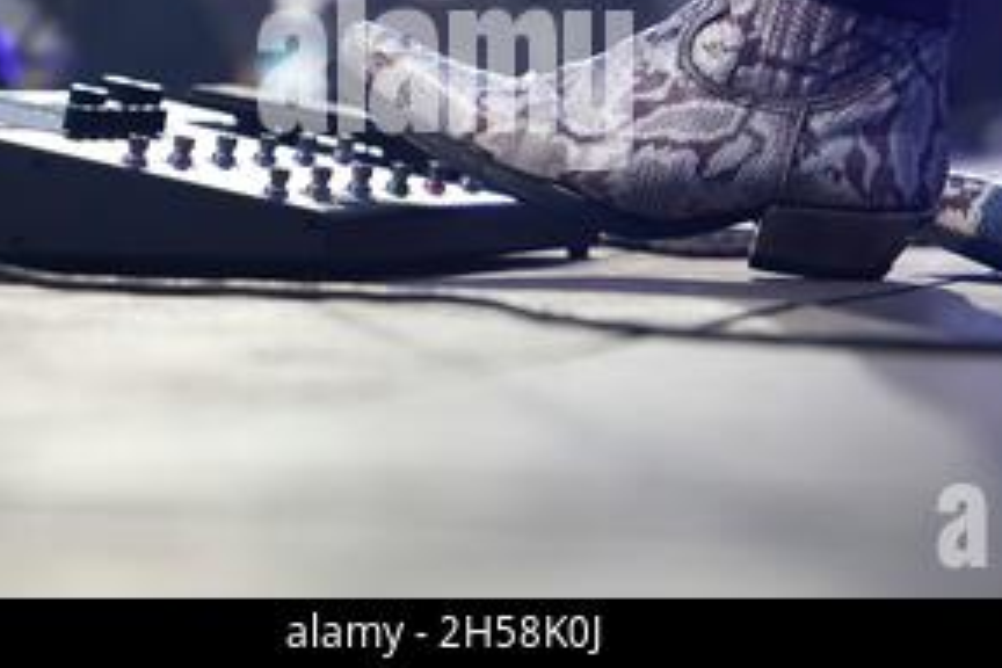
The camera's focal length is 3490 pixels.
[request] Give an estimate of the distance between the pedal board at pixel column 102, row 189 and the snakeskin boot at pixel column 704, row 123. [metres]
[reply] ~0.291 metres.
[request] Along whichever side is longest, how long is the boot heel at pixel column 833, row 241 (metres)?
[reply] ~0.083 metres.
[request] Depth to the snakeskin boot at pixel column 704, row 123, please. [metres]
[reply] ~1.678 metres.
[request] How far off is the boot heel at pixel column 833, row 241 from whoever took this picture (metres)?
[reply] ~1.683 metres.
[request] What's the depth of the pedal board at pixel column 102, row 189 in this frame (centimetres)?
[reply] ~162.3 centimetres.
